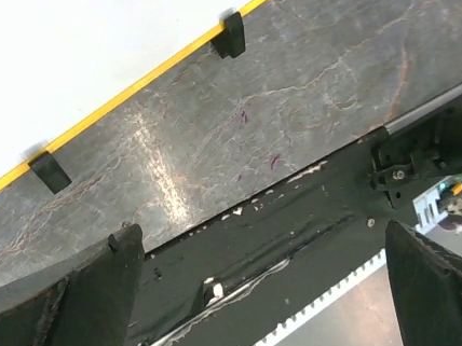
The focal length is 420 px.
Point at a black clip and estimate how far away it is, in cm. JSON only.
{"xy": [230, 43], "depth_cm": 29.4}
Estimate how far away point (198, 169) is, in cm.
32.1
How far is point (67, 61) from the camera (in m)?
0.226
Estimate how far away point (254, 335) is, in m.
0.355
